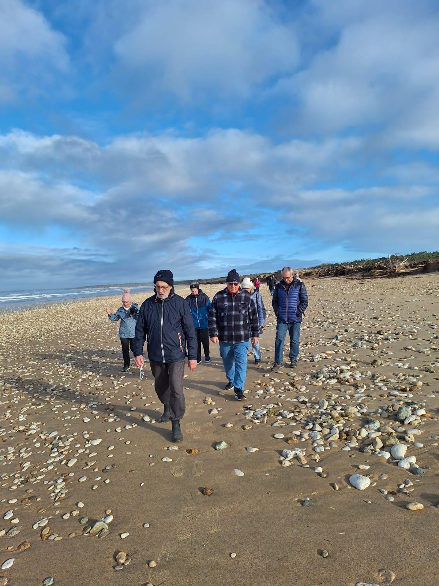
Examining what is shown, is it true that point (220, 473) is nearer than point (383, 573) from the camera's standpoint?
No

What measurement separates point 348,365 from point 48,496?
279 inches

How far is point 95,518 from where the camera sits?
3859mm

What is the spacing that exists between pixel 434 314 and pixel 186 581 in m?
14.5

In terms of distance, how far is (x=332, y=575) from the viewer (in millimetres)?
2734

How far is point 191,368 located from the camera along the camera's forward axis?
5805 millimetres

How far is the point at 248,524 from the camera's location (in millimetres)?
3445

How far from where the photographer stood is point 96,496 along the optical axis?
430cm

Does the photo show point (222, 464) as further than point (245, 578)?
Yes

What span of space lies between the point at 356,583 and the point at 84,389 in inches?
336

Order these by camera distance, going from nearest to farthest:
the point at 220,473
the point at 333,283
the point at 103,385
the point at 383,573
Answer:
the point at 383,573 → the point at 220,473 → the point at 103,385 → the point at 333,283

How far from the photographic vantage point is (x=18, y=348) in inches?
647

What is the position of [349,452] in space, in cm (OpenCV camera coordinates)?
(190, 232, 455)

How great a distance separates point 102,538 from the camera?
3.51 meters

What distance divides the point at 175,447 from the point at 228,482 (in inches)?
57.8

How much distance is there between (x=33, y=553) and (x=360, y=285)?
32.3 m

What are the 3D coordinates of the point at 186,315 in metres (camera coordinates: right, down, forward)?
(-0.63, 0.42, 5.93)

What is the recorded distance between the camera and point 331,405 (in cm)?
612

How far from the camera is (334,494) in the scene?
3.75m

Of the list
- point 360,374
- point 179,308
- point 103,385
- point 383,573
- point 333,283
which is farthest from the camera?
point 333,283

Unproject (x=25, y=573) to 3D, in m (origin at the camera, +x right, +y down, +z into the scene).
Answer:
(-1.98, 2.86, 3.18)

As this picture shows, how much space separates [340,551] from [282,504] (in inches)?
33.1

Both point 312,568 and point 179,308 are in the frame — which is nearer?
point 312,568
